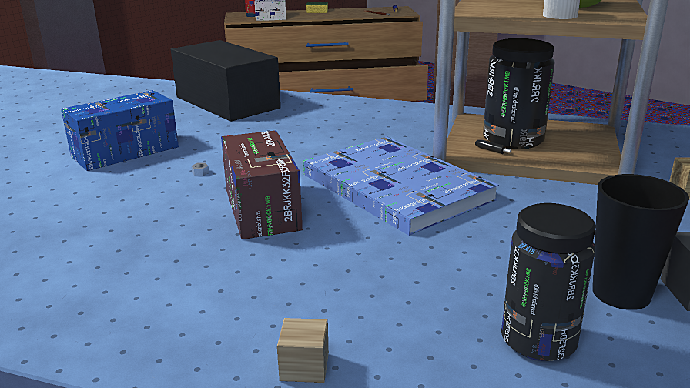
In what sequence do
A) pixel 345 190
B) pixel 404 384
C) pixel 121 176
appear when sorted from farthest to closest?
pixel 121 176 > pixel 345 190 > pixel 404 384

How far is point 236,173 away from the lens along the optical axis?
2.177 feet

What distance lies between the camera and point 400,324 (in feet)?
1.808

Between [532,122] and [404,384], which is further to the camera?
[532,122]

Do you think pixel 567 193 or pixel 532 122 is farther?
pixel 532 122

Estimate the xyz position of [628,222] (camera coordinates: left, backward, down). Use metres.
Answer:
(-0.228, -0.526, 0.023)

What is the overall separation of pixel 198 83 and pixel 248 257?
50.0 centimetres

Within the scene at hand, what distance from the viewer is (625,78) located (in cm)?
90.6

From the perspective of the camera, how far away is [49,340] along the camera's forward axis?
537mm

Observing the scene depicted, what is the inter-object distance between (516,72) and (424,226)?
254mm

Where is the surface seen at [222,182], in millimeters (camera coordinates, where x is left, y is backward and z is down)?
(154, -817, -15)

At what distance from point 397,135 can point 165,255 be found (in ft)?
1.385

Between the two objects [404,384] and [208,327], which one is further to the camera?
[208,327]

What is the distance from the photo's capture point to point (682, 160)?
767 mm

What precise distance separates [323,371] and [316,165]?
36.7cm

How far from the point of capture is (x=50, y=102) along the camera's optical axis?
3.676 feet

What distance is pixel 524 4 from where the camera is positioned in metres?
0.839

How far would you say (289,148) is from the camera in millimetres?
918

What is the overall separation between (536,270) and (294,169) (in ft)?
0.942

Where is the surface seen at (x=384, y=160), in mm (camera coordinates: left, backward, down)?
(-50, -823, -42)

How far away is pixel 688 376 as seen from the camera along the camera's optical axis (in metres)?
0.490

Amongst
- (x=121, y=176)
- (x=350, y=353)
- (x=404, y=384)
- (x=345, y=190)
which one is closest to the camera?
(x=404, y=384)

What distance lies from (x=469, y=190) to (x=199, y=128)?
1.486 feet
